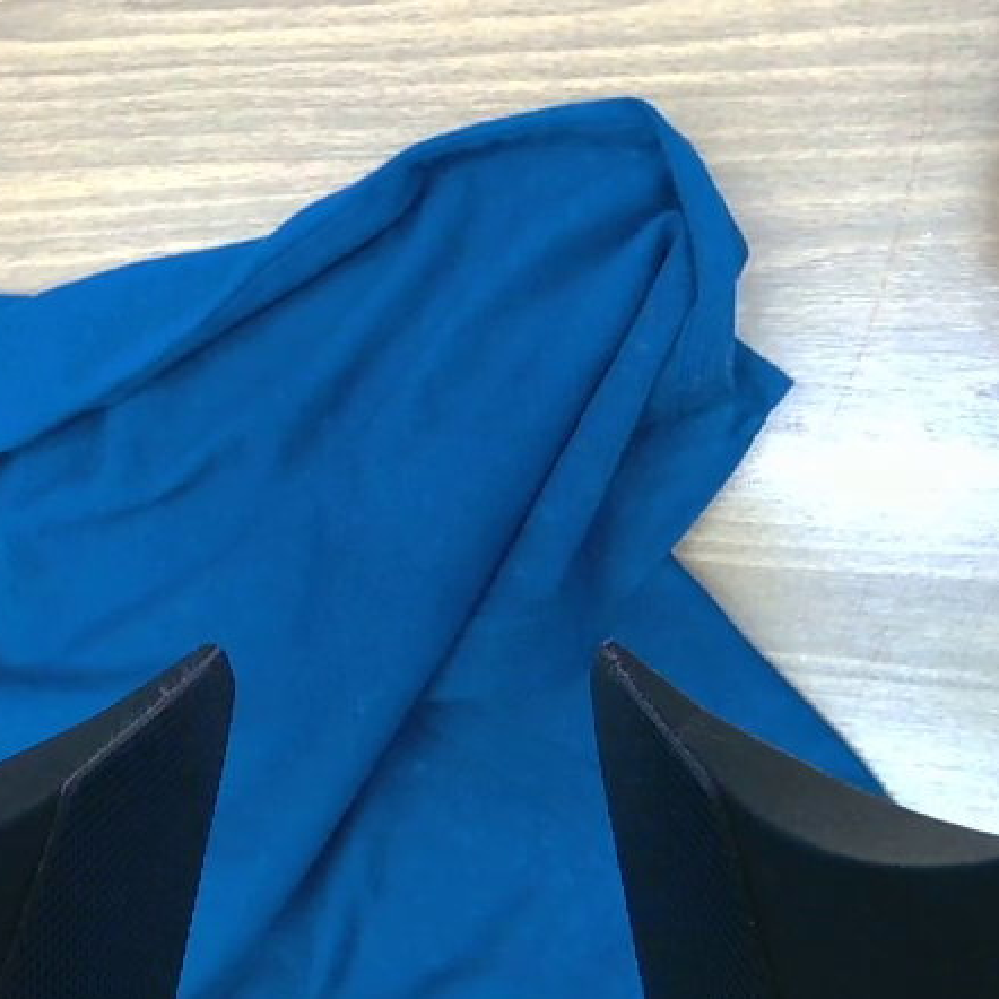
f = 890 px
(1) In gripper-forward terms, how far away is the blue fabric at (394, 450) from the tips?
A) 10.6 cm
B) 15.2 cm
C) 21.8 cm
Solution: A
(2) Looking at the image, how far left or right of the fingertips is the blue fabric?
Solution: 0.7 cm to the left.
